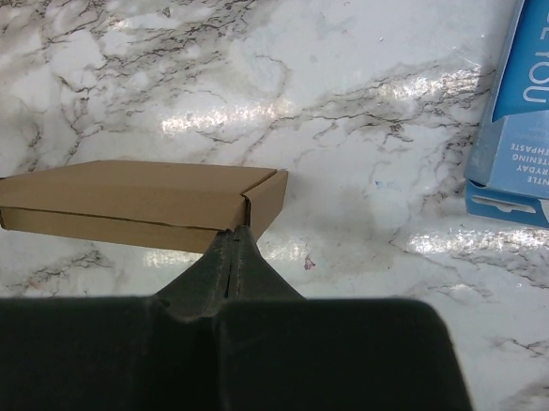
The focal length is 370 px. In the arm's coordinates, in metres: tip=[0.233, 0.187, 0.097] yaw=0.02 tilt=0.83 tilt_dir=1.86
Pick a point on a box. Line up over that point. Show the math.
Box: at (158, 205)
Going straight down, the gripper lands at: (261, 219)
Gap right in the image ≈ -0.032 m
Gap up in the image ≈ 0.013 m
Image right, in the arm's axes = (cos(yaw), sin(yaw)) = (cos(0.02), sin(0.02)) = (1.000, 0.020)
Image up, in the arm's axes = (-sin(yaw), cos(yaw)) = (-0.020, 1.000)
Move = gap right × image right + gap up × image up = -0.032 × (1.000, 0.020) + 0.013 × (-0.020, 1.000) = (-0.032, 0.012) m
New position = tip + move = (0.233, 0.187) + (-0.032, 0.012) = (0.201, 0.199) m
Length of the move = √((-0.032)² + 0.012²) = 0.034 m
Lined up before the move (within 0.02 m)? 0.034 ≥ 0.02, so no
